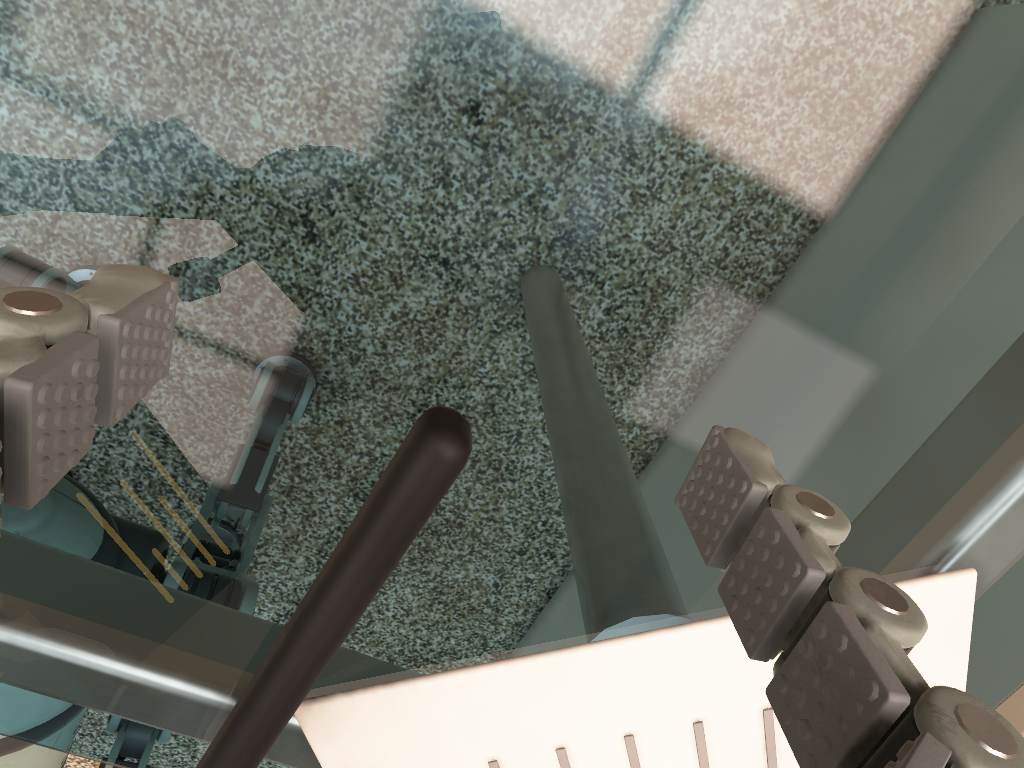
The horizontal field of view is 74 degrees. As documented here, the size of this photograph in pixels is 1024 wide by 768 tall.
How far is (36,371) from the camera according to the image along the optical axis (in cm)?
9.4

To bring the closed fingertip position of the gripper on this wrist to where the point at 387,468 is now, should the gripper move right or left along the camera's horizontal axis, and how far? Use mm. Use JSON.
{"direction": "left", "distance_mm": 25}

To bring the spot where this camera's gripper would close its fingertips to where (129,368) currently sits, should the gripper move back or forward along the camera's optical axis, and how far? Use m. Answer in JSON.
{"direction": "back", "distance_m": 0.029}

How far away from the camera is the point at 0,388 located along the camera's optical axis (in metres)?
0.093

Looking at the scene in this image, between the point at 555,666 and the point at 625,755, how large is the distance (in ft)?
0.197

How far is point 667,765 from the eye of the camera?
11.14 inches

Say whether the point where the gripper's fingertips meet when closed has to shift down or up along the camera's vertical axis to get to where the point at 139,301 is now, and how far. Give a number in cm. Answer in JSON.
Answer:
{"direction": "up", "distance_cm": 1.8}

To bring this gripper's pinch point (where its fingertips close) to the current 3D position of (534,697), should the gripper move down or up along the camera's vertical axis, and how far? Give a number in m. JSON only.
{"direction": "down", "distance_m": 0.118}

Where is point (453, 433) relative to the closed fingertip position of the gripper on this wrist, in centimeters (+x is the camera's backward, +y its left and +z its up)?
(-4.4, 0.3, -1.1)

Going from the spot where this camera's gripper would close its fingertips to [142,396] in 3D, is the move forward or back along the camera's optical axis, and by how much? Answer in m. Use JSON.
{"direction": "back", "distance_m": 0.019}

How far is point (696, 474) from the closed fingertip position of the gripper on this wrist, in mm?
58

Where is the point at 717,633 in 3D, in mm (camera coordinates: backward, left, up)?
(-252, -76, -92)

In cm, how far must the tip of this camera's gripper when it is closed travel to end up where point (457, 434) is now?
4.6

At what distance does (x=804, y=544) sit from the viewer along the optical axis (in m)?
0.120

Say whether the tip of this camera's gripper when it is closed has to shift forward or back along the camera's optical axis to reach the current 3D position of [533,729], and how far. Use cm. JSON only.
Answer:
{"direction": "forward", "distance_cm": 12.1}

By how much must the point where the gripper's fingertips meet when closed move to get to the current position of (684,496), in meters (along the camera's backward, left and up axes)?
(-0.009, -0.053, -0.023)

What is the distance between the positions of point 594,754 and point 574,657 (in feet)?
0.183

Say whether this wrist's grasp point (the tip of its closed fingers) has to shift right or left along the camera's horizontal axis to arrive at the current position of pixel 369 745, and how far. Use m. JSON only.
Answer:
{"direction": "left", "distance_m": 0.043}

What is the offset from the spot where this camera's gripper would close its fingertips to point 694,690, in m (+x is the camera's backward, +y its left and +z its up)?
(-0.115, -0.084, -0.116)

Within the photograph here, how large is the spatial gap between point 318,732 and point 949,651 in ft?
0.807
